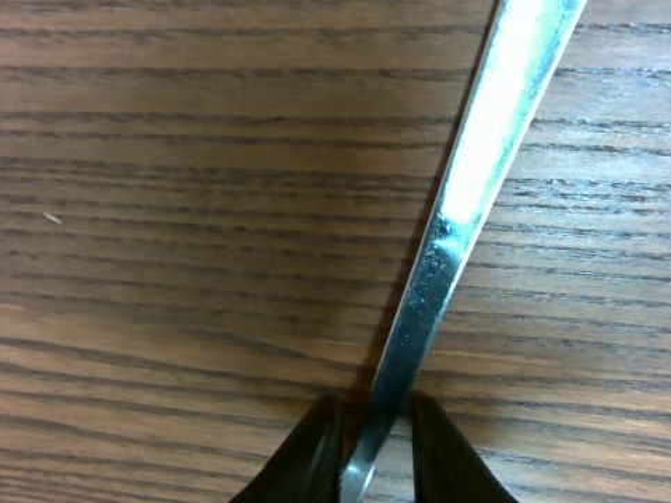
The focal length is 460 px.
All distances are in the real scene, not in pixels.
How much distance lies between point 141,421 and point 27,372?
0.031m

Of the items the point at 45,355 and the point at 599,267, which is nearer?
the point at 599,267

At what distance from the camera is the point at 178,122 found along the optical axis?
0.096 meters

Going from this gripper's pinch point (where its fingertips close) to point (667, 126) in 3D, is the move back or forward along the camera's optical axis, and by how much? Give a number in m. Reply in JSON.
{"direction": "back", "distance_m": 0.020}

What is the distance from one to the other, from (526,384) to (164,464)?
88 mm

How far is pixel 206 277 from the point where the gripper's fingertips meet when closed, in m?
0.046

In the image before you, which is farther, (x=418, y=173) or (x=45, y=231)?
(x=45, y=231)

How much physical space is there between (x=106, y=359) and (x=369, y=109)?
0.084 m

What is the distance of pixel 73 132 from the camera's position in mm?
102

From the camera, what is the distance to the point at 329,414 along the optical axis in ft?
0.270

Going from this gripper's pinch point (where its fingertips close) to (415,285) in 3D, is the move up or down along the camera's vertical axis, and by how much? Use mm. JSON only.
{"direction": "up", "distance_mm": 27}

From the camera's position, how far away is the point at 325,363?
9.9cm

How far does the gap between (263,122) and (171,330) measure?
0.051 m

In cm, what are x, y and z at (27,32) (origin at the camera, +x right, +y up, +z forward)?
(-6.3, 4.5, 9.9)

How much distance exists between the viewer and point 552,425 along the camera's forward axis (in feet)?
0.298

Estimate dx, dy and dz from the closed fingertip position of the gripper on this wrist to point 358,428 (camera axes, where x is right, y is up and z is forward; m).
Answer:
(-0.003, -0.005, 0.006)

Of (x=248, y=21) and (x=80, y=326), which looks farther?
(x=80, y=326)

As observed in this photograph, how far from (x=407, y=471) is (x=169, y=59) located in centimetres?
10.1

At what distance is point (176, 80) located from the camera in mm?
94

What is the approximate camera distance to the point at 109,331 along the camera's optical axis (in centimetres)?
11.0

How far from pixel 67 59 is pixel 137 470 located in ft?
0.314

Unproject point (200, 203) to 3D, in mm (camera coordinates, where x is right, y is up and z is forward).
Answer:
(-28, 10, 98)

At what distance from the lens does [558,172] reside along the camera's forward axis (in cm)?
8.1

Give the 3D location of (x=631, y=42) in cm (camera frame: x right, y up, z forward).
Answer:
(5.2, 3.7, 7.4)

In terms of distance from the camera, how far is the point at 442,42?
0.267ft
